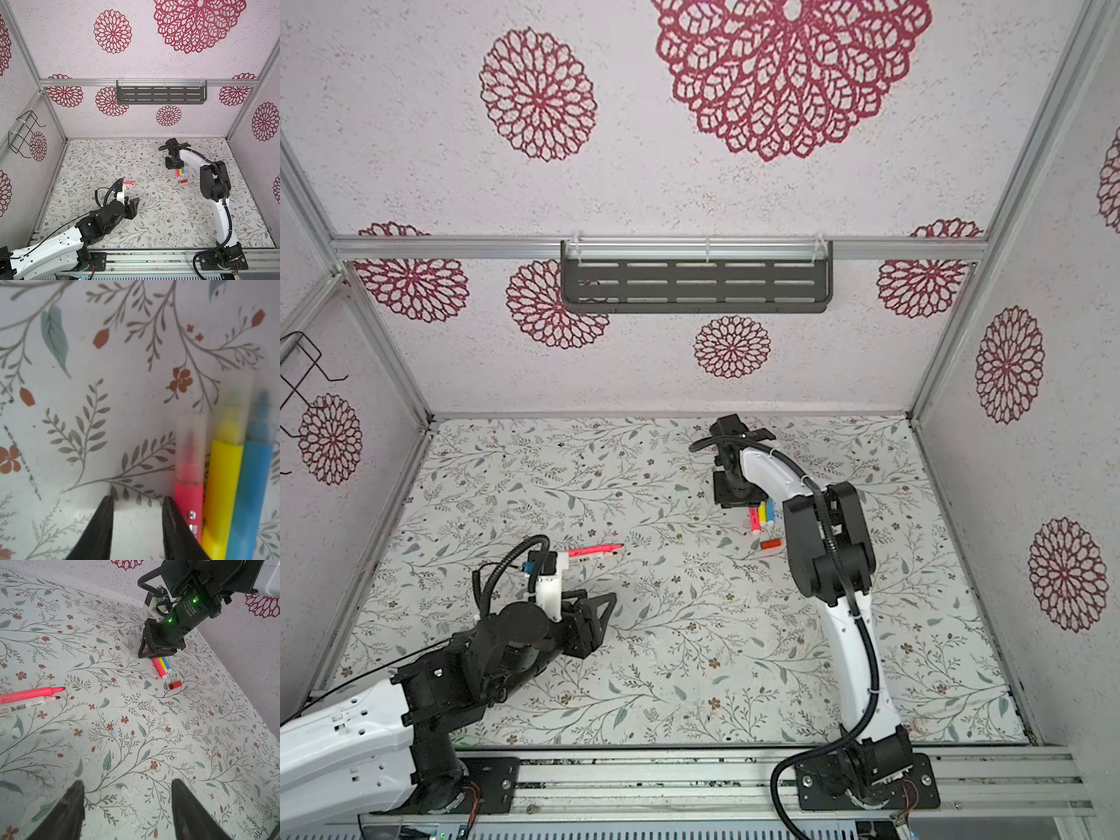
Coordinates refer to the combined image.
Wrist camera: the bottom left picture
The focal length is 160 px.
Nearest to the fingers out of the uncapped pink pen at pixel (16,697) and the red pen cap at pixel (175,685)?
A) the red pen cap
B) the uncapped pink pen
B
